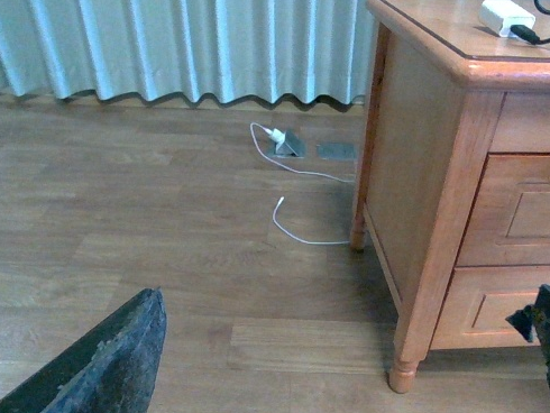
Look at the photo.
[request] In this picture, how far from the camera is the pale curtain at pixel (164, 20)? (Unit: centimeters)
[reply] About 154.4 centimeters.
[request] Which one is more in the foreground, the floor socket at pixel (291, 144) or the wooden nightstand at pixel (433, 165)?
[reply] The wooden nightstand.
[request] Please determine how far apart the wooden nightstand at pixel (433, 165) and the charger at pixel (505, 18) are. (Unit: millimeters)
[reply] About 162 millimeters.
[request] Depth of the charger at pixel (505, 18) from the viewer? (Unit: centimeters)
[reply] About 44.1 centimeters.
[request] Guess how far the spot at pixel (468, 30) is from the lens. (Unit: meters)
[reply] About 0.474 meters.
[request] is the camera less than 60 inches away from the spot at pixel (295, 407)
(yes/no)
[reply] Yes.
